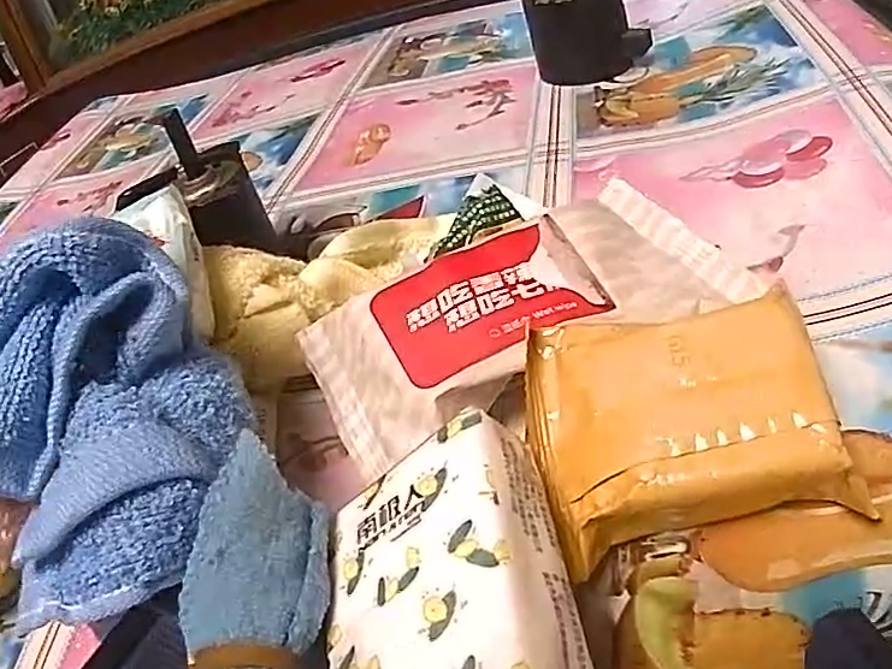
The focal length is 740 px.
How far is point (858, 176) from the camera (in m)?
0.25
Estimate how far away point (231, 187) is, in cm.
26.1
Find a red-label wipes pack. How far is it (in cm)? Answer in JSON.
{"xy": [494, 307], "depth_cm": 20.0}
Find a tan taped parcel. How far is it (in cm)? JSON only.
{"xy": [686, 427], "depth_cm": 16.0}
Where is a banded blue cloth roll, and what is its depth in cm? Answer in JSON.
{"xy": [253, 644], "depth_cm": 14.3}
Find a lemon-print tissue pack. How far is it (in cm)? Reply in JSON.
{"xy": [446, 620], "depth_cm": 13.1}
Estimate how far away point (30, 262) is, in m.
0.16
